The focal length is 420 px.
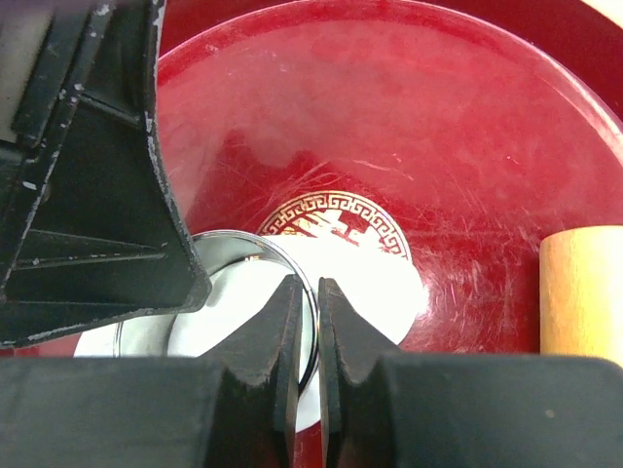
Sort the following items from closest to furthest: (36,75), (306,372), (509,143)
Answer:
(36,75) < (306,372) < (509,143)

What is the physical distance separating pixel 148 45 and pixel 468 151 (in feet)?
0.452

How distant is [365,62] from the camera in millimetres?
199

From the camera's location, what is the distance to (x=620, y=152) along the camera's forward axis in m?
0.171

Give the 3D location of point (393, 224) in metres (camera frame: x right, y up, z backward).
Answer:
(0.034, 0.004, -0.176)

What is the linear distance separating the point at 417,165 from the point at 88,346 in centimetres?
15.9

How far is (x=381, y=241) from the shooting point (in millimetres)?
175

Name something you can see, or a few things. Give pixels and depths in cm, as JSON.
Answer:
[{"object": "dough", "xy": [381, 283], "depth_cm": 16.9}]

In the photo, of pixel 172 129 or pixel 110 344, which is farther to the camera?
pixel 172 129

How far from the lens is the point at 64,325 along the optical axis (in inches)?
4.42

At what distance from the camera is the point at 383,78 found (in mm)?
196

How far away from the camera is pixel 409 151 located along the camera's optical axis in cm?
18.4

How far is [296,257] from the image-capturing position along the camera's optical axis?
0.177m

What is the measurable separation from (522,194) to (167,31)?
184mm

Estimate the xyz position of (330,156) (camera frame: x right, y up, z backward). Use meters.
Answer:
(0.009, 0.035, -0.189)

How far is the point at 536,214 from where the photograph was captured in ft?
0.557

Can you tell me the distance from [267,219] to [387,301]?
0.062 m
